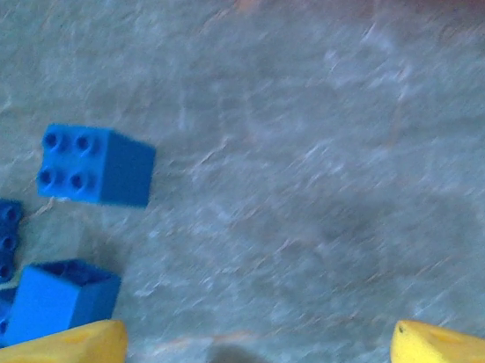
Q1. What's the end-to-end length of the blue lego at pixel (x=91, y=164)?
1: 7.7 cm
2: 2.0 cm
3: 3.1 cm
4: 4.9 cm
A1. 4

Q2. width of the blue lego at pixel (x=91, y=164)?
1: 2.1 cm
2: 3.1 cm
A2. 2

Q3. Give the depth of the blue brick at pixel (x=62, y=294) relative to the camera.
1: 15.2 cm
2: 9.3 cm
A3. 1

